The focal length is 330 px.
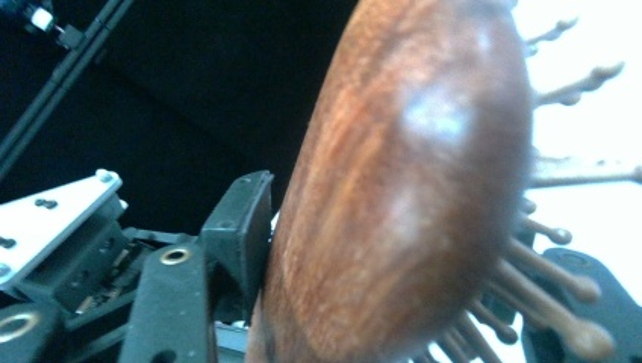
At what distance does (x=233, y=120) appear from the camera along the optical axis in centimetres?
116.5

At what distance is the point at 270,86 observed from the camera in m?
1.180

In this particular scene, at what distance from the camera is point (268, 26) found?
109.8cm

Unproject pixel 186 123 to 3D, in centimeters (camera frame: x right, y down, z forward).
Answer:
(-44.8, -19.4, 110.2)

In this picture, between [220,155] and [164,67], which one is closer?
[164,67]

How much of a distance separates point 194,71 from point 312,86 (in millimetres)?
427

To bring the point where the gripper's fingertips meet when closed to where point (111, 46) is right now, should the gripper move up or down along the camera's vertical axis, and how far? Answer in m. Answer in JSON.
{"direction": "up", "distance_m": 0.381}

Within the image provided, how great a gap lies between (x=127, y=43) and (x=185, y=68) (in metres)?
0.165

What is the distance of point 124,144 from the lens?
1.014 metres

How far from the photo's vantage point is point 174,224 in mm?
1178

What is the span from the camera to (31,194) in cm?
89.9

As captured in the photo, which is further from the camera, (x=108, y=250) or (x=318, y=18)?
(x=318, y=18)

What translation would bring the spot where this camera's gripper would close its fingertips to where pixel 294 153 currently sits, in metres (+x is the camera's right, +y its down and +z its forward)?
(-0.112, -0.117, 1.206)

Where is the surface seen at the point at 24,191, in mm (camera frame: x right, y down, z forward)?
(-802, 28, 887)

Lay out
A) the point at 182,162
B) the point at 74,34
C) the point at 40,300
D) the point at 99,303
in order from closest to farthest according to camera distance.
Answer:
the point at 40,300 < the point at 99,303 < the point at 74,34 < the point at 182,162

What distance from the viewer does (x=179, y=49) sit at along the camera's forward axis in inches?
39.32

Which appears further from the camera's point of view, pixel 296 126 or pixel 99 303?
pixel 296 126

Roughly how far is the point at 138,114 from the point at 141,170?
0.181 metres

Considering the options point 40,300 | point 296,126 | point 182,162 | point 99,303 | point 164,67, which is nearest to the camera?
point 40,300

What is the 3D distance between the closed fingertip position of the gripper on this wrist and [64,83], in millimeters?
1000

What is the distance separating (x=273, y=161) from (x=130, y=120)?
1.640ft

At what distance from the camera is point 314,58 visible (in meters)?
1.218

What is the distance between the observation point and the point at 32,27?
0.790 m

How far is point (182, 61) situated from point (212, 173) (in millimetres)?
390

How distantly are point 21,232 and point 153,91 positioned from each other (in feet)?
3.268

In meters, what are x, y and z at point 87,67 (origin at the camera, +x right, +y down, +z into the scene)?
(-0.614, -0.300, 0.858)
